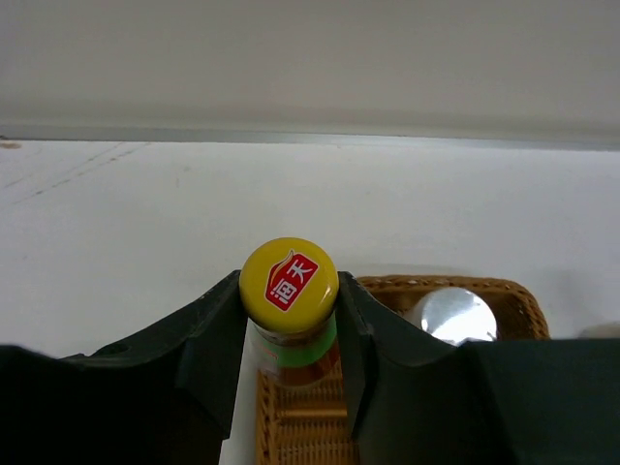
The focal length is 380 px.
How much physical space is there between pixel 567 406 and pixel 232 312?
9.5 centimetres

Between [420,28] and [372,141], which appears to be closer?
[420,28]

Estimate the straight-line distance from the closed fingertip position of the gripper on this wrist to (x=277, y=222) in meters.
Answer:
0.34

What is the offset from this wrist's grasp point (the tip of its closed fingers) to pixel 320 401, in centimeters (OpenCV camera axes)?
(2.2, 14.4, 22.0)

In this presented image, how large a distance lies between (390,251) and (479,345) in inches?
17.80

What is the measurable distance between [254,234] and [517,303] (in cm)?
30.8

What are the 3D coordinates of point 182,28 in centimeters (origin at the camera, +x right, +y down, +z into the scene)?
(-13.1, -22.9, 40.8)

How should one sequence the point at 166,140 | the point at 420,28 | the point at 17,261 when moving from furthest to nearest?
the point at 166,140 > the point at 17,261 > the point at 420,28

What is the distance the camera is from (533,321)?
38.3cm

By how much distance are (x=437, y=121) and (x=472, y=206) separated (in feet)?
0.45

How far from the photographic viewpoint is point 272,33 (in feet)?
1.36

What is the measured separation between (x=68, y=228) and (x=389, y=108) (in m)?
0.45

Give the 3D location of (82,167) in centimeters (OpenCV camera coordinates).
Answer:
(-29.6, -9.5, 50.3)

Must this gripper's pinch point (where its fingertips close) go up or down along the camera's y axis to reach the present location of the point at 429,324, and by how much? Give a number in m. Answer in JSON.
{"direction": "down", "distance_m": 0.047}

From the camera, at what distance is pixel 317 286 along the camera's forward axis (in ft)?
0.40

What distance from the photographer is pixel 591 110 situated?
1.737ft

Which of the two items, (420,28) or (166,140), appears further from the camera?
(166,140)

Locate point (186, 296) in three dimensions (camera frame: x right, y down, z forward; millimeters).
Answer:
(-135, 68, 436)

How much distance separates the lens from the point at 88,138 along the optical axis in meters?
0.53

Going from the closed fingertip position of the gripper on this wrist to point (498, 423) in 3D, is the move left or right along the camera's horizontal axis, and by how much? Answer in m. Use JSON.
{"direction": "right", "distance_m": 0.020}

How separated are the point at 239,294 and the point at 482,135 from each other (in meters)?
0.56

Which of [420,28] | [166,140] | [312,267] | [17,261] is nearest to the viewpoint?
[312,267]

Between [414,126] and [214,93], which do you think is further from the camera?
[414,126]

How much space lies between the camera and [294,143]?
1.769 ft

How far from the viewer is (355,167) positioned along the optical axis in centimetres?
52.7

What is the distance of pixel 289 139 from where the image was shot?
0.54 metres

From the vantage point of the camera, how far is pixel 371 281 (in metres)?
0.39
